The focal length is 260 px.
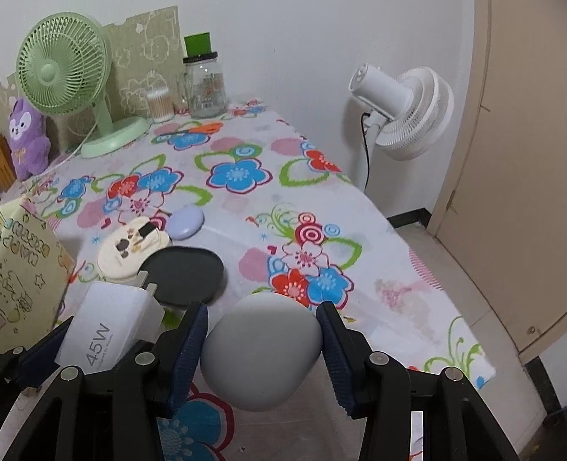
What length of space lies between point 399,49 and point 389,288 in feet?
2.732

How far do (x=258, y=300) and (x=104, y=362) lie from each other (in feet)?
0.255

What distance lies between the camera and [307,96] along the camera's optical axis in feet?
2.257

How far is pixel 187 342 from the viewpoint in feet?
0.274

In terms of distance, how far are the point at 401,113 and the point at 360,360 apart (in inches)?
26.72

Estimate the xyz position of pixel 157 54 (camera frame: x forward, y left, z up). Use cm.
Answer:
(47.6, 29.0, 42.9)

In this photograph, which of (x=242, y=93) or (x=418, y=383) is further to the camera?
(x=242, y=93)

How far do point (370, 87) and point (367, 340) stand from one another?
0.596 meters

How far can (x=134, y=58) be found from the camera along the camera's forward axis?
1.499ft

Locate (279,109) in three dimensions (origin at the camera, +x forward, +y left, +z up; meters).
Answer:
(0.689, 0.005, 0.341)

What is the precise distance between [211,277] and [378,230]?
16.1 cm

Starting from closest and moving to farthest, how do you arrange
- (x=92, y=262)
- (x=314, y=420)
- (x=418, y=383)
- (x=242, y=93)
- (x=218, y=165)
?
(x=418, y=383), (x=314, y=420), (x=92, y=262), (x=218, y=165), (x=242, y=93)

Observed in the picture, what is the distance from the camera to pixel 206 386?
0.467ft

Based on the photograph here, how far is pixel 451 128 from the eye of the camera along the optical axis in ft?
3.023

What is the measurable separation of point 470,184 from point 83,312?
1279 millimetres

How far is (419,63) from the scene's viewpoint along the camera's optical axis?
69.2 cm

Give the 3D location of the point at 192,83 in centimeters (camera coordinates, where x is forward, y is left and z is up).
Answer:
(45.1, 17.7, 30.2)

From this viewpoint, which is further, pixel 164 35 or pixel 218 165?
pixel 164 35

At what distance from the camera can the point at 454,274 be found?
1073 millimetres

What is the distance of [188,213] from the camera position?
25.2 cm

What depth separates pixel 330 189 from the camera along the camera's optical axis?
29.6 centimetres

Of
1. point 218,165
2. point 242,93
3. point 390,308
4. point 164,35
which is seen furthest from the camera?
point 242,93

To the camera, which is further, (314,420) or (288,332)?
(314,420)
